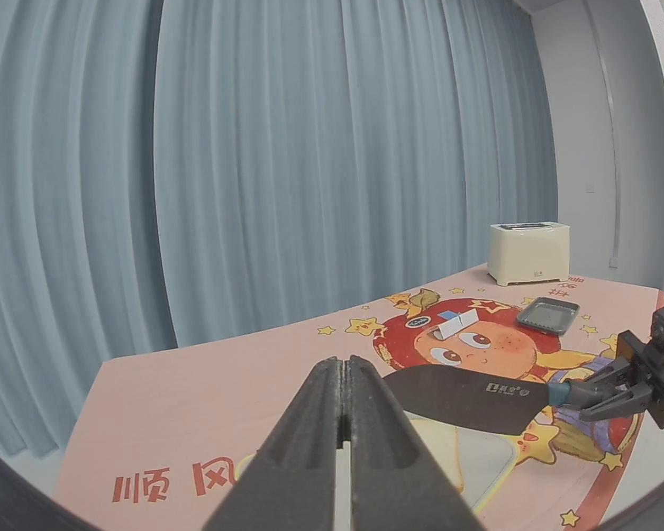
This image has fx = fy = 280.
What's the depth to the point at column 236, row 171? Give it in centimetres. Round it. Roughly 97cm.
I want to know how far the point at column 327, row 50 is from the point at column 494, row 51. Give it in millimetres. Roughly 1485mm.
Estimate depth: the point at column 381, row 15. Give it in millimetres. Roughly 1039mm.
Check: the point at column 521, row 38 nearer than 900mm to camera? No.
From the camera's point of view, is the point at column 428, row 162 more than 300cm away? No.
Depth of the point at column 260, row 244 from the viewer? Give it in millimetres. Roughly 1053mm.
